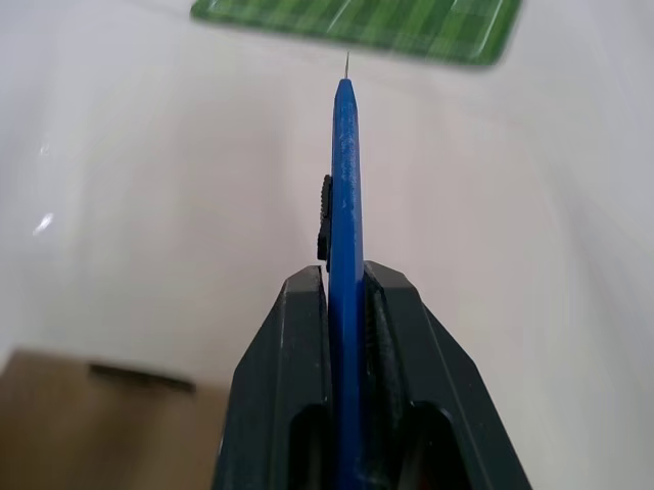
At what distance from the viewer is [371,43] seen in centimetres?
25.7

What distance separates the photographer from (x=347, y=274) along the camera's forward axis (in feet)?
0.258

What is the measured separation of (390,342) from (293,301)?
0.019 m

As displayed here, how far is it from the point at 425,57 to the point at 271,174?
12.0 cm

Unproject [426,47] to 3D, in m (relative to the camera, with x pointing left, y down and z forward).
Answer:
(-0.064, -0.121, 0.245)

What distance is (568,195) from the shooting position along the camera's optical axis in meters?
0.177

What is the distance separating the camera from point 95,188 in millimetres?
234

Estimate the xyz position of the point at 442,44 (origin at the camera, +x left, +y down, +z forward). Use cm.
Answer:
(-7.4, -12.2, 24.3)

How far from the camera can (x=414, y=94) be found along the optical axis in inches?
8.96

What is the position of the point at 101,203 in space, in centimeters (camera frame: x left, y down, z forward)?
(12.5, -2.3, 22.7)

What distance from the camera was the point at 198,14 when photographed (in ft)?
1.016

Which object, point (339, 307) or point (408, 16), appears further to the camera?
point (408, 16)

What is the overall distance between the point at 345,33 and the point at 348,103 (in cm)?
18.9

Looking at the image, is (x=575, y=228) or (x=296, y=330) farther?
(x=575, y=228)

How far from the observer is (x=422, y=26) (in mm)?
256

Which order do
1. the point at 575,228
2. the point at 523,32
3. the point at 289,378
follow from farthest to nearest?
the point at 523,32, the point at 575,228, the point at 289,378

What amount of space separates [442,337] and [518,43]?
0.761ft

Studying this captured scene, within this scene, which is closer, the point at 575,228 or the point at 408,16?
the point at 575,228

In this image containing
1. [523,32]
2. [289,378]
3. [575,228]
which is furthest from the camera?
[523,32]

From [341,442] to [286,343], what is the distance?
0.017m

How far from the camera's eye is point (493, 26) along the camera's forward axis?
0.243 m

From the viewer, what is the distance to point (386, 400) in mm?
62
